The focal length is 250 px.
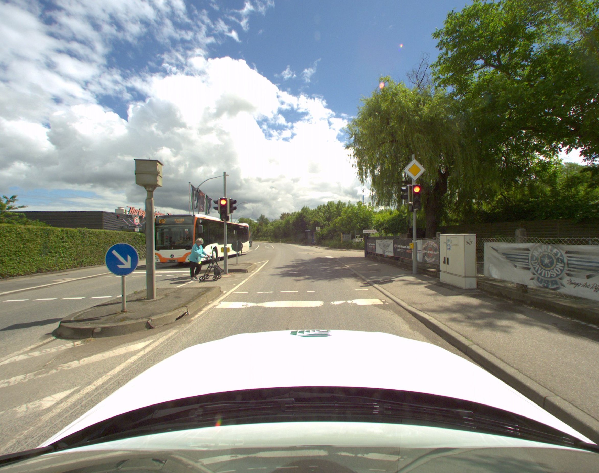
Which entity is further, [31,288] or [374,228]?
[374,228]

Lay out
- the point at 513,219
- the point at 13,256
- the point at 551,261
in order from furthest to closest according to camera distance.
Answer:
1. the point at 513,219
2. the point at 13,256
3. the point at 551,261

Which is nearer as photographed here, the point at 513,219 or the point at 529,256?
the point at 529,256

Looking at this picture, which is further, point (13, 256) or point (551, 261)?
point (13, 256)

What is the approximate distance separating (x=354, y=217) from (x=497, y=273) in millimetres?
32679

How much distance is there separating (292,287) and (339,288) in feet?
4.56

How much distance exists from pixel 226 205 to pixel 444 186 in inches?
633

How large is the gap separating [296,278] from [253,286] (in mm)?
1834

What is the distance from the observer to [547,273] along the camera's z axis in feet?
14.0

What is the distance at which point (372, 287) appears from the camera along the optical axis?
23.5 ft

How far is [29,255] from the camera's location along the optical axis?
10521 millimetres

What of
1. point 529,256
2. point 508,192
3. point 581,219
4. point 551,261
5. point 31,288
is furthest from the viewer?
point 508,192

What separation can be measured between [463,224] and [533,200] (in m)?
5.12

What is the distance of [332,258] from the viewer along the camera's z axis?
55.6 feet

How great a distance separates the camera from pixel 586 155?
11676 millimetres

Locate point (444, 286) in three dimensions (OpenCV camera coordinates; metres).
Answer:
(3.86, 1.31, 6.44)

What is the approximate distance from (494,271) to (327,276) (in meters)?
5.22

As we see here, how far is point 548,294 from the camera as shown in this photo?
4938mm

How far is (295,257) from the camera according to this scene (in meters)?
19.4

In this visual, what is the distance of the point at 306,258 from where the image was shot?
1805 cm

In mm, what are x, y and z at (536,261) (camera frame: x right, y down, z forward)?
(4404, 464, 4451)

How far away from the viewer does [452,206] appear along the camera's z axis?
19.6 meters

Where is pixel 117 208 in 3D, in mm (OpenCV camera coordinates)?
(-25433, -3867, 35688)
